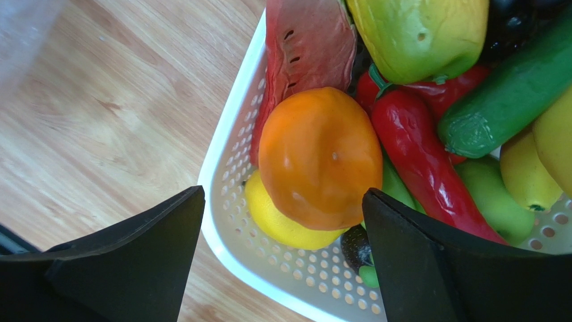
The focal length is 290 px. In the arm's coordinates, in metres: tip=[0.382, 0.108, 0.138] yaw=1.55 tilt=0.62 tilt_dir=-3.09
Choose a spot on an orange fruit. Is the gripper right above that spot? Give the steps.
Orange fruit: pixel (321, 157)
Going straight down, the gripper lands at: (281, 189)
Offset right in the picture ≈ 0.022 m
Offset up in the picture ≈ 0.015 m
Picture right, in the arm's axes = (cos(yaw), sin(yaw)) = (cos(1.55), sin(1.55)) = (0.021, 1.000)
Picture up, in the arm's axes = (-sin(yaw), cos(yaw)) = (-1.000, 0.021)
Move = offset right × picture right + offset up × picture up = 0.022 × (0.021, 1.000) + 0.015 × (-1.000, 0.021) = (-0.015, 0.022) m
New position = tip + move = (0.382, 0.108) + (-0.015, 0.022) = (0.367, 0.130) m
Length of the move = √((-0.015)² + 0.022²) = 0.027 m
Lined up (within 0.02 m)? 0.027 ≥ 0.02, so no
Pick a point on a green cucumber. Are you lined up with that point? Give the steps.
Green cucumber: pixel (510, 94)
Going straight down, the gripper lands at: (281, 189)
Offset right in the picture ≈ 0.109 m
Offset up in the picture ≈ 0.049 m
Picture right, in the arm's axes = (cos(yaw), sin(yaw)) = (cos(1.55), sin(1.55)) = (0.021, 1.000)
Picture up, in the arm's axes = (-sin(yaw), cos(yaw)) = (-1.000, 0.021)
Move = offset right × picture right + offset up × picture up = 0.109 × (0.021, 1.000) + 0.049 × (-1.000, 0.021) = (-0.047, 0.110) m
New position = tip + move = (0.382, 0.108) + (-0.047, 0.110) = (0.335, 0.218) m
Length of the move = √((-0.047)² + 0.110²) = 0.120 m
Lined up (within 0.02 m)? 0.120 ≥ 0.02, so no
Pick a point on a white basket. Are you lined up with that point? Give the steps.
White basket: pixel (228, 221)
Going straight down, the gripper lands at: (281, 189)
Offset right in the picture ≈ -0.043 m
Offset up in the picture ≈ -0.044 m
Picture right, in the arm's axes = (cos(yaw), sin(yaw)) = (cos(1.55), sin(1.55)) = (0.021, 1.000)
Picture up, in the arm's axes = (-sin(yaw), cos(yaw)) = (-1.000, 0.021)
Move = offset right × picture right + offset up × picture up = -0.043 × (0.021, 1.000) + (-0.044) × (-1.000, 0.021) = (0.043, -0.044) m
New position = tip + move = (0.382, 0.108) + (0.043, -0.044) = (0.425, 0.064) m
Length of the move = √(0.043² + (-0.044)²) = 0.062 m
Lined up (within 0.02 m)? 0.062 ≥ 0.02, so no
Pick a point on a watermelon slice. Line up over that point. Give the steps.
Watermelon slice: pixel (309, 40)
Going straight down, the gripper lands at: (281, 189)
Offset right in the picture ≈ 0.014 m
Offset up in the picture ≈ 0.076 m
Picture right, in the arm's axes = (cos(yaw), sin(yaw)) = (cos(1.55), sin(1.55)) = (0.021, 1.000)
Picture up, in the arm's axes = (-sin(yaw), cos(yaw)) = (-1.000, 0.021)
Move = offset right × picture right + offset up × picture up = 0.014 × (0.021, 1.000) + 0.076 × (-1.000, 0.021) = (-0.076, 0.016) m
New position = tip + move = (0.382, 0.108) + (-0.076, 0.016) = (0.306, 0.124) m
Length of the move = √((-0.076)² + 0.016²) = 0.078 m
Already lined up (within 0.02 m)? 0.078 ≥ 0.02, so no
